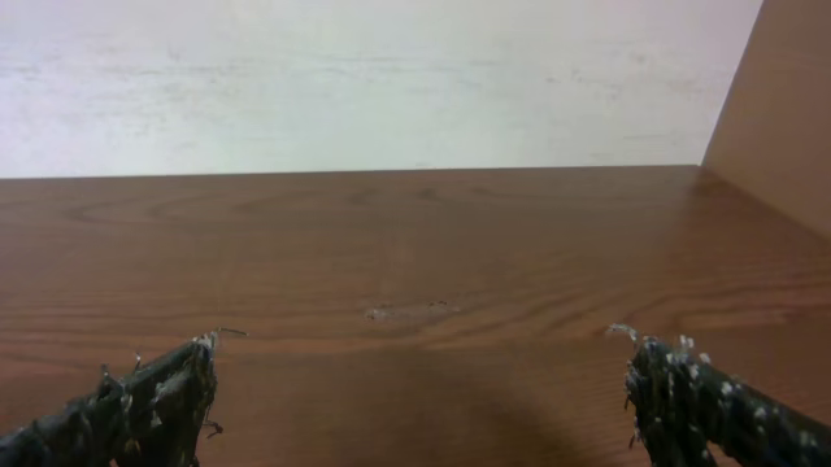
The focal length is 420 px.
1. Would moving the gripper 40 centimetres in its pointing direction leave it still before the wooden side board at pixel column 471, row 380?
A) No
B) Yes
A
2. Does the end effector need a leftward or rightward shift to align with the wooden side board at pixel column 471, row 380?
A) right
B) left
A
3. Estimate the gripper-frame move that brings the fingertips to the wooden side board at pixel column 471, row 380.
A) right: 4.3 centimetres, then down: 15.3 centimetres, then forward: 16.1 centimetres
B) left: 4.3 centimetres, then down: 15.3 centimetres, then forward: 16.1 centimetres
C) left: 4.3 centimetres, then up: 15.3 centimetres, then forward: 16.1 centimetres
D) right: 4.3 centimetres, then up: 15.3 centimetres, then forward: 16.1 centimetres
A
